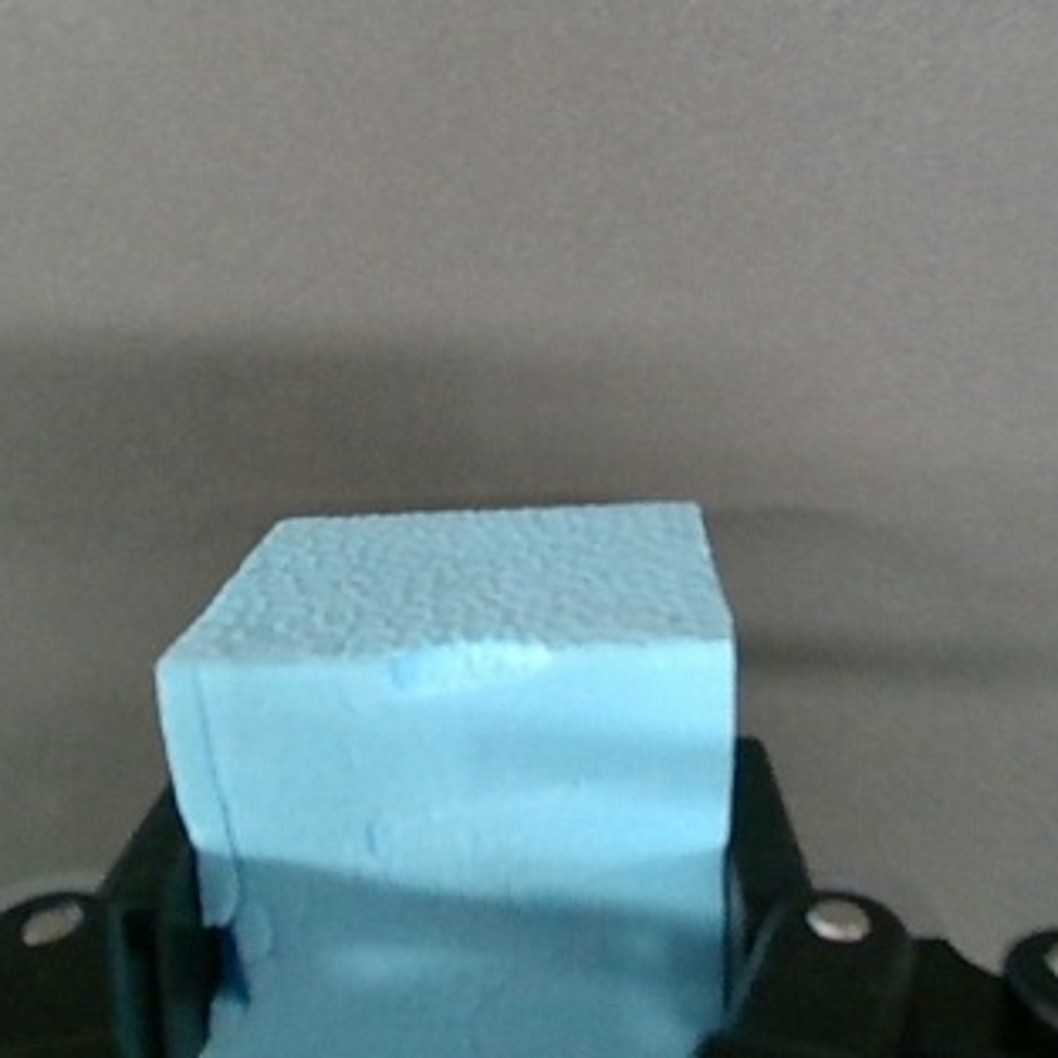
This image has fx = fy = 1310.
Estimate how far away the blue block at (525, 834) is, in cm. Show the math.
Real size ≈ 5.4 cm
Opposite edges: (194, 834), (725, 834)
Size in the image = 725 - 194 = 531 px
Distance from the camera = focal length × real size / size in the image = 1310 × 5.4 / 531 = 13.3 cm
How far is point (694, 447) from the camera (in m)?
0.204
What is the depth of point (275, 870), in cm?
13.4
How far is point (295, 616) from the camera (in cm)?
14.2
